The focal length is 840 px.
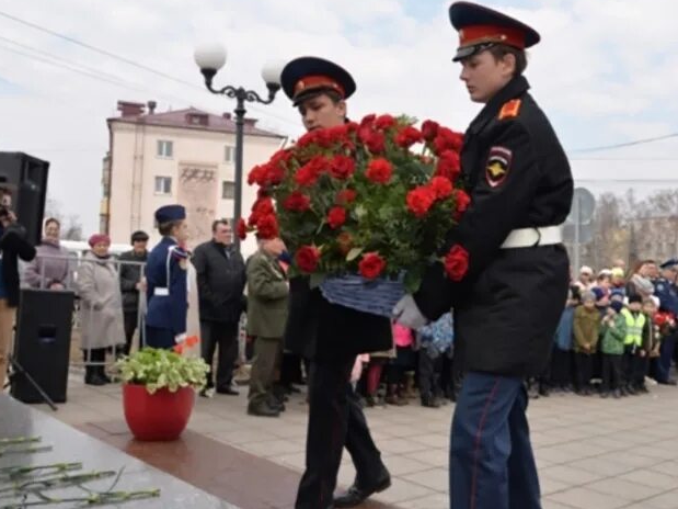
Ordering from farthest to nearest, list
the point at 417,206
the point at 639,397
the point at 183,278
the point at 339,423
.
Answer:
1. the point at 639,397
2. the point at 183,278
3. the point at 339,423
4. the point at 417,206

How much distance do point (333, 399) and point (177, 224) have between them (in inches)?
194

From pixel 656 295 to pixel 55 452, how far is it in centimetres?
1197

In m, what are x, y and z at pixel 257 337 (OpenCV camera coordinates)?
(-0.79, 0.81, 8.29)

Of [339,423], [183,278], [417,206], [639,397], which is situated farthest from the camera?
[639,397]

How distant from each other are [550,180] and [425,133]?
562 millimetres

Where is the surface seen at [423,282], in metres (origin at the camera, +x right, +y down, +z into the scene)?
(0.31, 0.10, 3.11)

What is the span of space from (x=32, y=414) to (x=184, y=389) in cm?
114

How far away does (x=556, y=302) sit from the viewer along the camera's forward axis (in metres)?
3.12

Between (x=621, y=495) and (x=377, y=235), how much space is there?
11.3 ft

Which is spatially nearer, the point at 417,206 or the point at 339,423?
the point at 417,206

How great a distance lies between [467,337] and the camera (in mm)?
3129

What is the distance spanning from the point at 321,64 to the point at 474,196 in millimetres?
1375

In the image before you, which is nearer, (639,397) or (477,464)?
(477,464)

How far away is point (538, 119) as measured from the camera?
313 centimetres

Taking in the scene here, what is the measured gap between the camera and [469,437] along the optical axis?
9.97ft

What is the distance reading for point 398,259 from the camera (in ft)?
10.1

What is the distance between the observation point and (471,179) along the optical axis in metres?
3.26

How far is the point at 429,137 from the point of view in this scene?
3.39 meters

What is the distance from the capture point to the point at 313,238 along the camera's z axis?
327 centimetres

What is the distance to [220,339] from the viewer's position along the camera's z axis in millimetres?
9153

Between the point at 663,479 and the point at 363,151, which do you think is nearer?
the point at 363,151

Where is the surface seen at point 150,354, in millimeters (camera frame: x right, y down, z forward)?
(-1326, 705, 5962)
